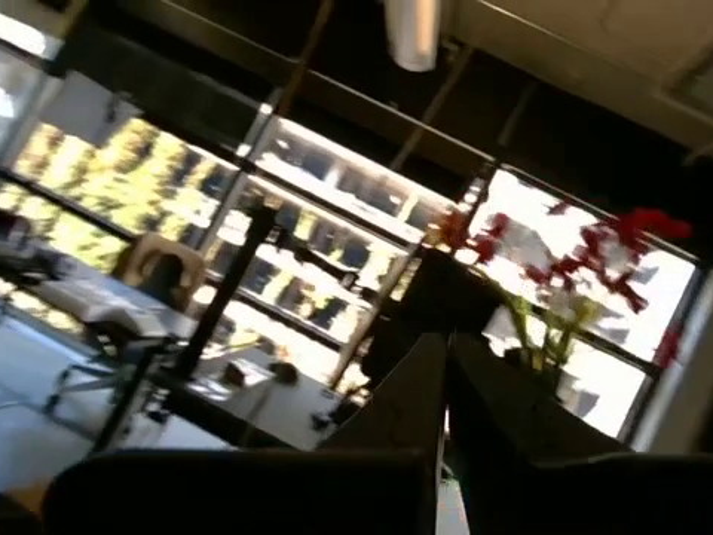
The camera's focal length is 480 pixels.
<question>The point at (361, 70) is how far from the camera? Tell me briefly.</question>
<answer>It's about 3.45 m away.</answer>
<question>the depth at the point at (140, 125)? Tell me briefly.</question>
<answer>Roughly 3.65 m from the viewpoint.</answer>
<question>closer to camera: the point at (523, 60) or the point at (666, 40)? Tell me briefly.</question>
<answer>It looks like the point at (666, 40) is nearer.</answer>
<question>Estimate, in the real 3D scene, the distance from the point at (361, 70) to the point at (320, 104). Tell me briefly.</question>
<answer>Close to 0.39 m.</answer>
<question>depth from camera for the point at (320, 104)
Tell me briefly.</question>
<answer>The camera is 3.55 m from the point at (320, 104).</answer>
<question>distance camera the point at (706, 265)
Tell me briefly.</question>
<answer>About 3.10 m from the camera.</answer>
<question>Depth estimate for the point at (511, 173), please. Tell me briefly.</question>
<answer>About 3.34 m.</answer>
